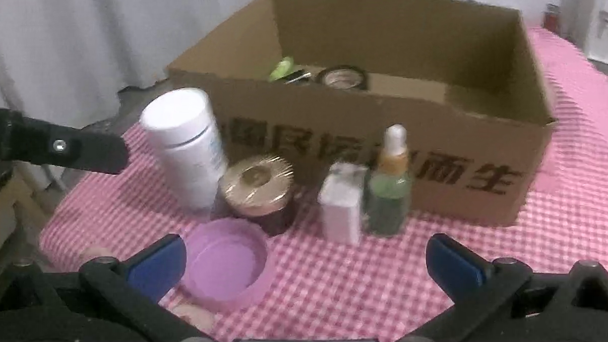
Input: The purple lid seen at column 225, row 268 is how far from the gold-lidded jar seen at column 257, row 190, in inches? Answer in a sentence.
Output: Measured point to point, the gold-lidded jar seen at column 257, row 190 and the purple lid seen at column 225, row 268 are 2.6 inches apart.
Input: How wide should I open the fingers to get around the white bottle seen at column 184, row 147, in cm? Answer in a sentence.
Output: A gripper closing on the white bottle seen at column 184, row 147 needs an opening of about 5.0 centimetres.
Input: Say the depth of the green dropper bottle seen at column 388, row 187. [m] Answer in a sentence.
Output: From the lens, the green dropper bottle seen at column 388, row 187 is about 0.268 metres away.
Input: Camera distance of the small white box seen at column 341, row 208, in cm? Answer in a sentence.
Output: The camera sees the small white box seen at column 341, row 208 at a depth of 27.0 centimetres.
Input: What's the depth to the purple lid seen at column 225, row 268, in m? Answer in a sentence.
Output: The depth of the purple lid seen at column 225, row 268 is 0.275 metres.
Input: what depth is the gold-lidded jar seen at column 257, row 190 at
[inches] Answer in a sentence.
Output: From the lens, the gold-lidded jar seen at column 257, row 190 is about 11.4 inches away.
